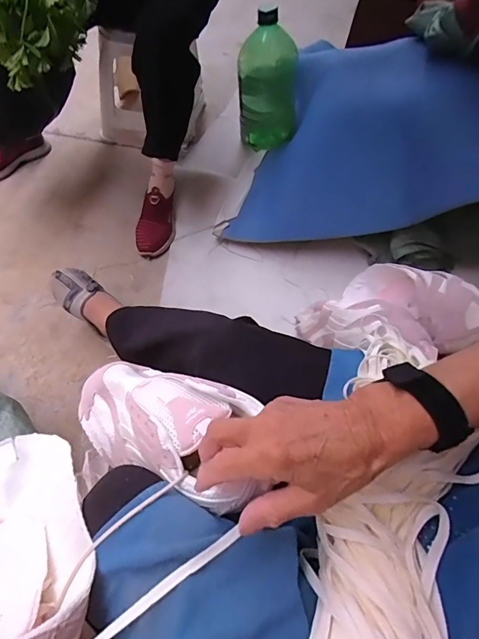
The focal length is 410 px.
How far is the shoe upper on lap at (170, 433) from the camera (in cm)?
44.7
